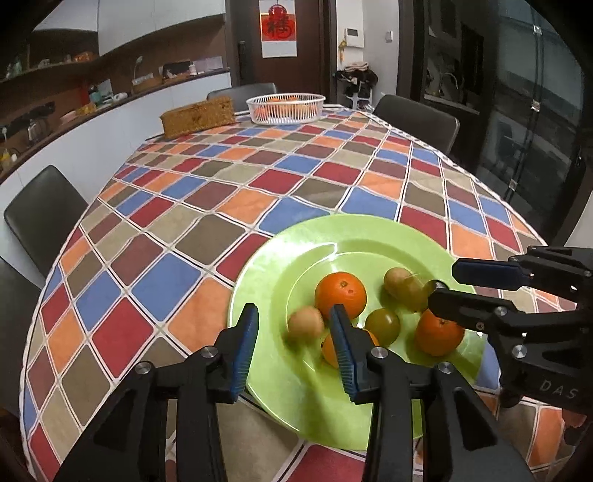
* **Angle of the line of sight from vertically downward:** 47°
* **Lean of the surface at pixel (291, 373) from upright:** 69°
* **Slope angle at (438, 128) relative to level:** 64°
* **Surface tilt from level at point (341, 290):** 14°
